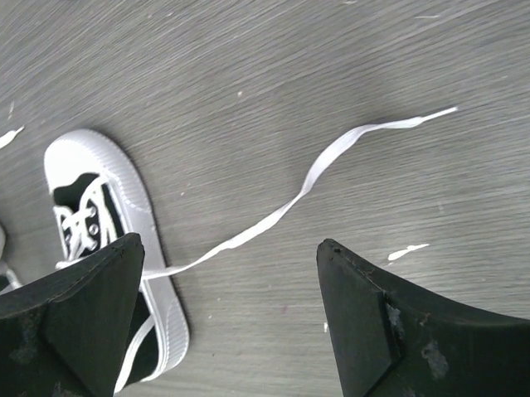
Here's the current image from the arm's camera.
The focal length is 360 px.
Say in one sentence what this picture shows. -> A black and white lace-up shoe lies on a grey wood-grain surface with a long white lace stretching out from it, while two dark gripper fingers reach in from the bottom.
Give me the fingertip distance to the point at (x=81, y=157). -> 22.9 cm.
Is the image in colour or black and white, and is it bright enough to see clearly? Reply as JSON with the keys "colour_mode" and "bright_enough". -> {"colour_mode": "colour", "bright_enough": true}
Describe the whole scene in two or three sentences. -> A grey surface with a wood-like grain fills most of the view, dotted with small pale specks. On the left is a black shoe with a white sole and white laces, and one lace runs out across the surface towards the upper right. Two dark gripper fingers come in at the bottom, and part of another object with white on it is cut off at the left edge.
